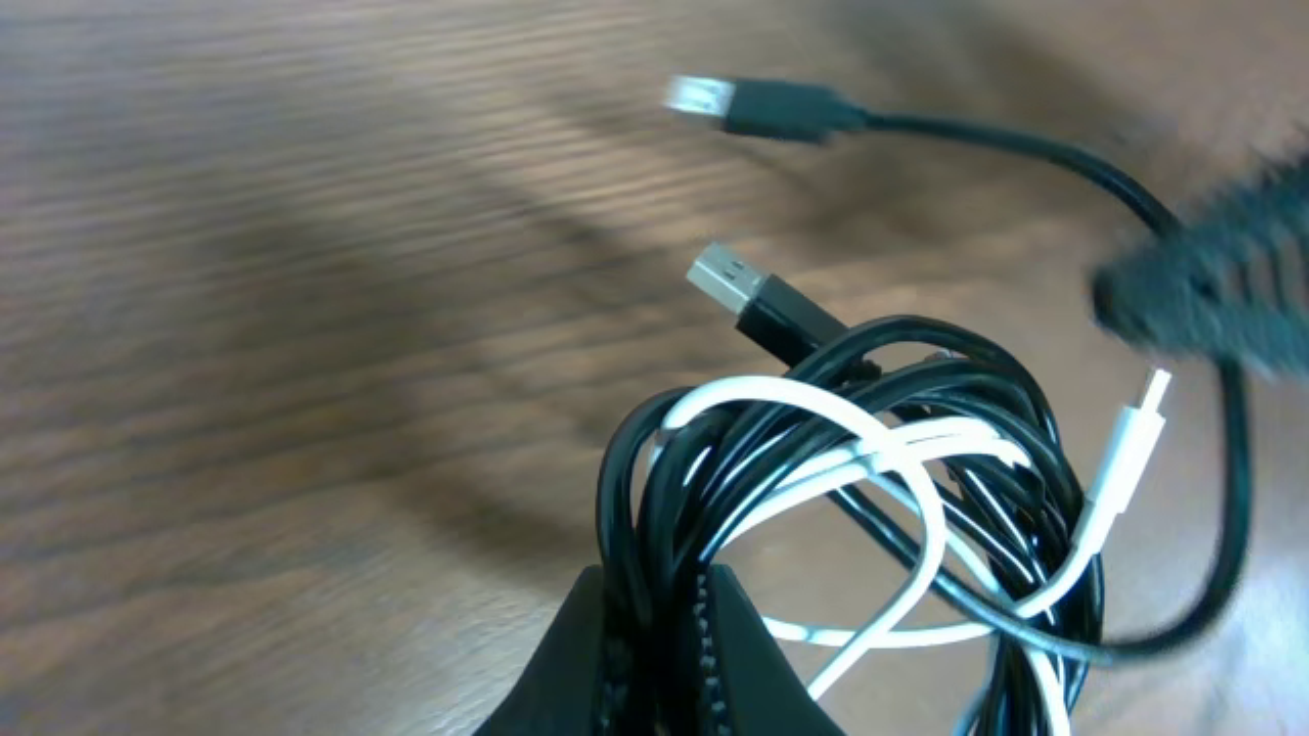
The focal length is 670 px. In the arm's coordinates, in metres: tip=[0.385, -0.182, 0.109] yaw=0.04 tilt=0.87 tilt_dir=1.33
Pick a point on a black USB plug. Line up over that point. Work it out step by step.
Black USB plug: pixel (765, 109)
Where the gripper would land: (652, 602)
Offset right in the image ≈ 0.084 m
Offset up in the image ≈ 0.210 m
Image right, in the arm's axes = (cos(yaw), sin(yaw)) = (cos(0.04), sin(0.04)) = (0.999, 0.040)
Image up, in the arm's axes = (-sin(yaw), cos(yaw)) = (-0.040, 0.999)
Move = offset right × image right + offset up × image up = 0.084 × (0.999, 0.040) + 0.210 × (-0.040, 0.999) = (0.076, 0.213) m
Target = tip + move = (0.385, -0.182) + (0.076, 0.213) = (0.461, 0.031) m
Length of the move = √(0.076² + 0.213²) = 0.226 m
Lined up before moving (within 0.02 m)? 0.226 ≥ 0.02, so no
